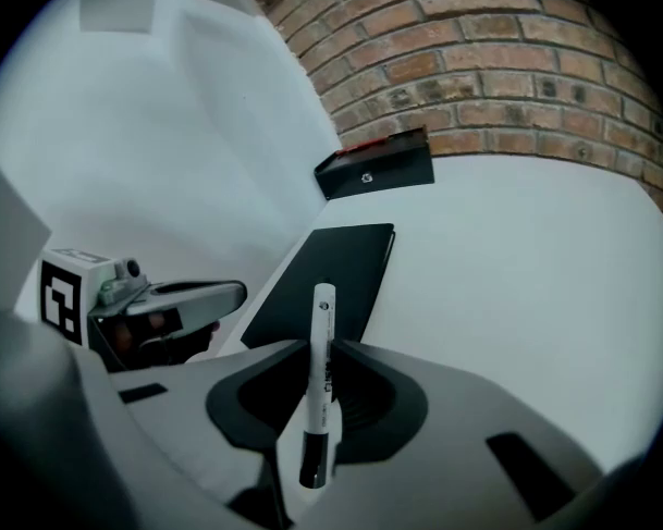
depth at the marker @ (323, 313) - 5 in
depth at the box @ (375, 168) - 11 in
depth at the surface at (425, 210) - 9 in
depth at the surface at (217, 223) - 11 in
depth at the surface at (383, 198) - 11 in
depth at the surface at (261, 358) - 3 in
